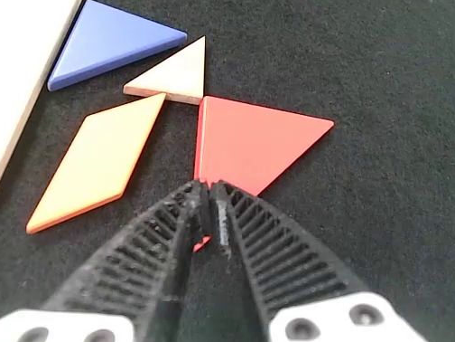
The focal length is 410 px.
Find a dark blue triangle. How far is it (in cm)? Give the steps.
Pixel: (107, 44)
Edges: (95, 1), (119, 67)
Apparent size = √((119 - 95)² + (67 - 1)²) = 70 px
True size ≈ 3.2 cm
Depth = focal length · true size / apparent size = 410 · 3.2 / 70 = 18.7 cm
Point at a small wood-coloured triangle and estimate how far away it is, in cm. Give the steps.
Pixel: (175, 76)
Edges: (161, 61), (188, 103)
Apparent size = √((188 - 161)² + (103 - 61)²) = 50 px
True size ≈ 2.2 cm
Depth = focal length · true size / apparent size = 410 · 2.2 / 50 = 18.0 cm
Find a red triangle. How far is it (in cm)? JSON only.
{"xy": [246, 142], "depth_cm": 17.9}
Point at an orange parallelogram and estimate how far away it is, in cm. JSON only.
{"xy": [98, 161], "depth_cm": 15.7}
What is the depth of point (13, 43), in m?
0.166
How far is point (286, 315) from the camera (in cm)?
7.8
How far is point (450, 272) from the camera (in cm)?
19.6
